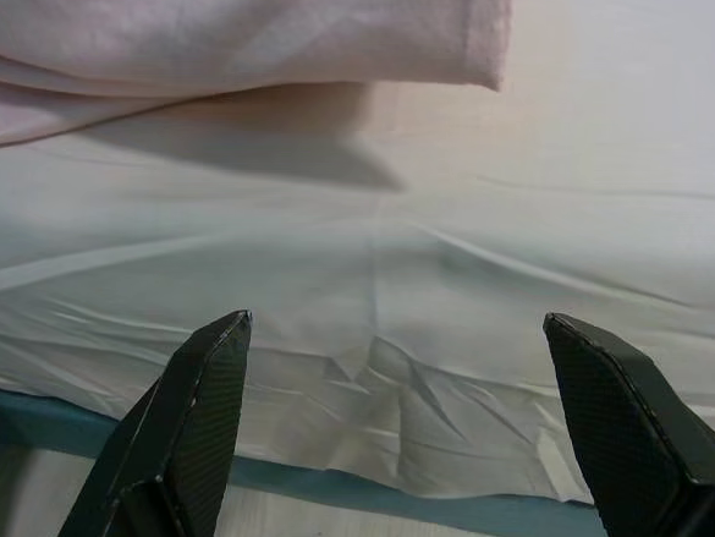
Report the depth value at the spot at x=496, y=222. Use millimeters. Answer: approx. 163 millimeters
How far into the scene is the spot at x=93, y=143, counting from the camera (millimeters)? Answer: approx. 189 millimeters
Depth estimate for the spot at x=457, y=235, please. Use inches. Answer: approx. 6.5 inches
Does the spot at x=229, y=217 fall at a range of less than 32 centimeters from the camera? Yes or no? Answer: yes
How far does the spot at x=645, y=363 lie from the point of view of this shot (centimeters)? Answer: approx. 8.4 centimeters
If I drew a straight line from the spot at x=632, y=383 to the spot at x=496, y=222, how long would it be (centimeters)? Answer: approx. 9.3 centimeters
